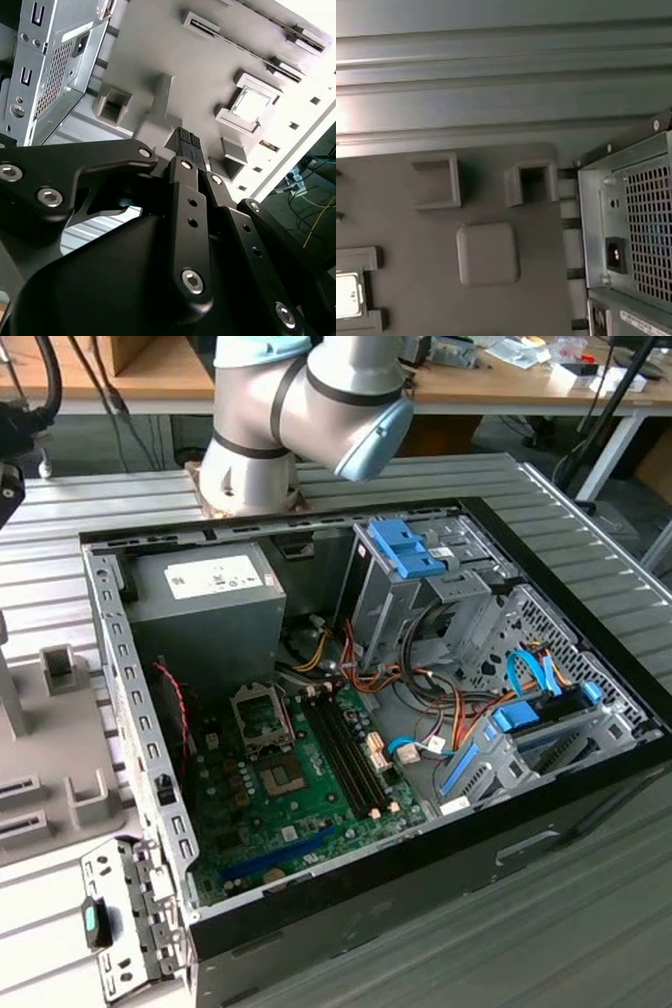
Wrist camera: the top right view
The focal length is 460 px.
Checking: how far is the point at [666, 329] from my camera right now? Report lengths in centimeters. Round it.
Roughly 23 cm.
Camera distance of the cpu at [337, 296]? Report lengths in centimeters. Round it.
Roughly 33 cm.
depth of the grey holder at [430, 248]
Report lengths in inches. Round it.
Roughly 14 in.
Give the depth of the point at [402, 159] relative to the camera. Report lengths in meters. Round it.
Roughly 0.36 m.
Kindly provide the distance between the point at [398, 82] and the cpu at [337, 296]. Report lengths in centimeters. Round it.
Roughly 17 cm.
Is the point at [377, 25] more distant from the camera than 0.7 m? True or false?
False.
